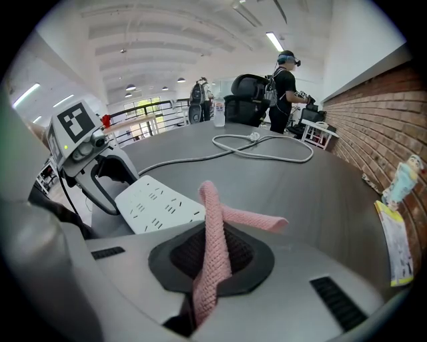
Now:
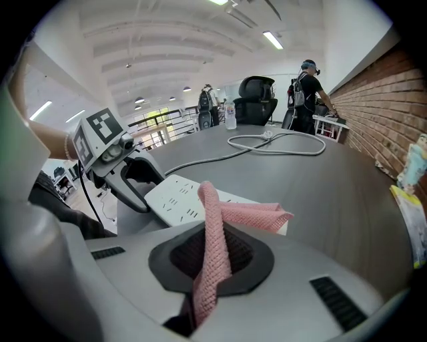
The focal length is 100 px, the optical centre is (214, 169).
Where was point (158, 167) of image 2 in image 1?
[132, 166]
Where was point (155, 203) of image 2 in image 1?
[124, 207]
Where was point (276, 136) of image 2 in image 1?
[263, 139]
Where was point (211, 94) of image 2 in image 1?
[205, 88]
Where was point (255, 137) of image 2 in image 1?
[241, 138]
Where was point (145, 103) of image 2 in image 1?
[137, 91]
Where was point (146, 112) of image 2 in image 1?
[137, 100]
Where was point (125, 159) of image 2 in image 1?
[97, 157]
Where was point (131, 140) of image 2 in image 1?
[103, 137]
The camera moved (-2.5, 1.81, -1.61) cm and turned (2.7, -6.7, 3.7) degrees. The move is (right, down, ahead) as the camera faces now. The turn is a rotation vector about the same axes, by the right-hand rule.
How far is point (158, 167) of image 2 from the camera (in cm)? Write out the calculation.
Match in image 1: (132, 166)
Lens distortion: too large to triangulate
Depth by eye ≈ 21.9 cm
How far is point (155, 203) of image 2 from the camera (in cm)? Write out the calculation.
Match in image 1: (124, 207)
Lens distortion: too large to triangulate
Depth by eye ≈ 15.1 cm
